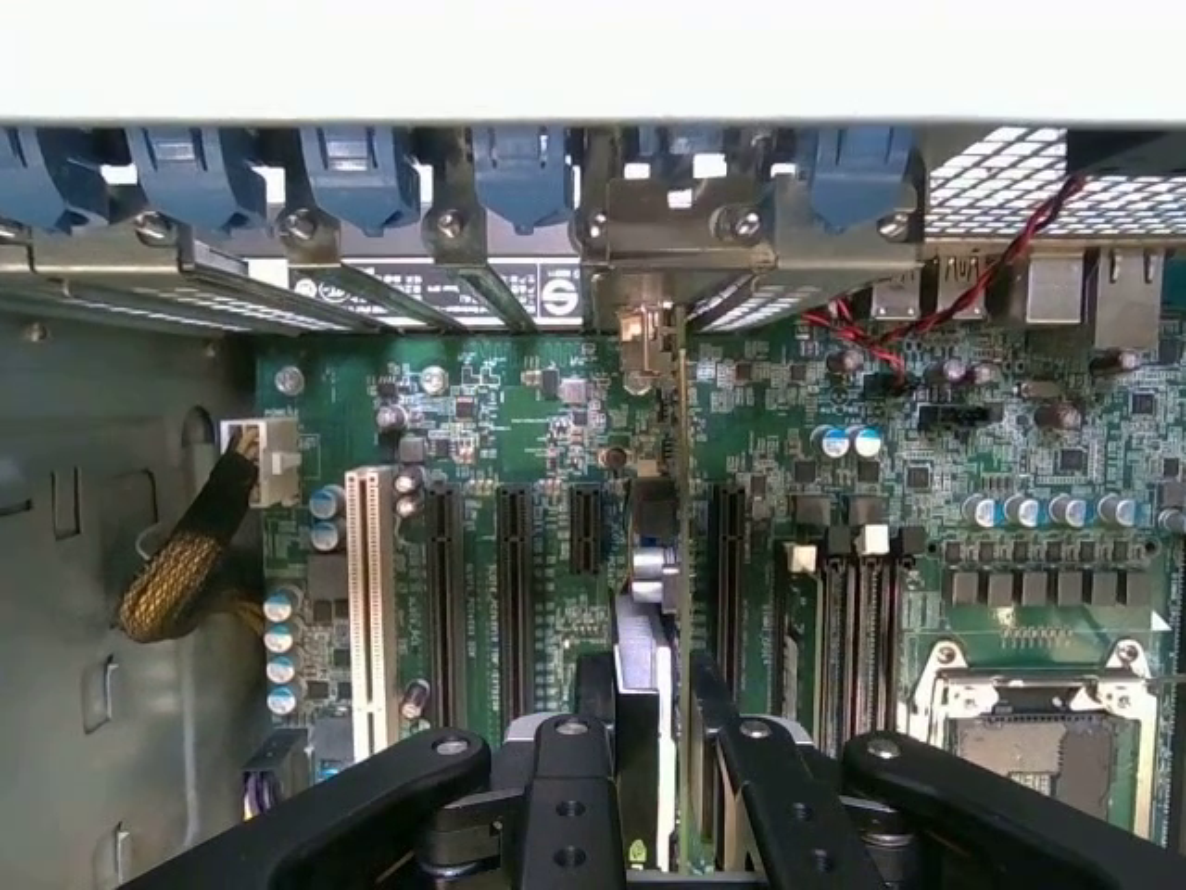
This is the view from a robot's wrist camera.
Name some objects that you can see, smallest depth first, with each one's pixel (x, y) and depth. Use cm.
1. blue plastic clip: [855, 175], 8.6 cm
2. blue plastic clip: [52, 180], 8.6 cm
3. blue plastic clip: [365, 177], 8.7 cm
4. blue plastic clip: [523, 175], 8.7 cm
5. blue plastic clip: [202, 178], 8.7 cm
6. blue plastic clip: [669, 151], 9.6 cm
7. white power connector: [278, 444], 19.6 cm
8. white expansion slot: [369, 490], 20.0 cm
9. black expansion slot: [514, 503], 20.6 cm
10. black expansion slot: [584, 499], 20.8 cm
11. black expansion slot: [443, 508], 20.9 cm
12. black expansion slot: [727, 523], 20.9 cm
13. green motherboard: [973, 557], 21.5 cm

